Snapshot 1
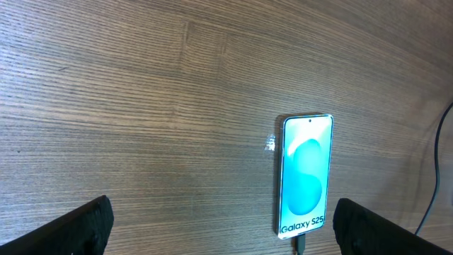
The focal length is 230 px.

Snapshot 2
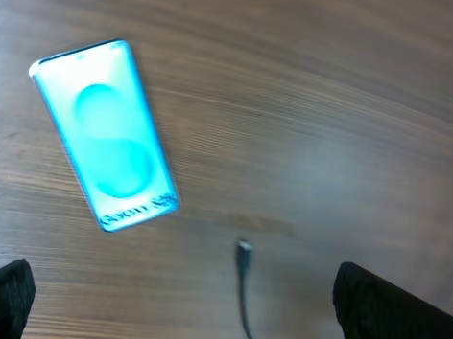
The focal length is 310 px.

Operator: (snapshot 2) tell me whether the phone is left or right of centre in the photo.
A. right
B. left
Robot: B
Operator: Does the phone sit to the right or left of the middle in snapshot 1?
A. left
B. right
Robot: B
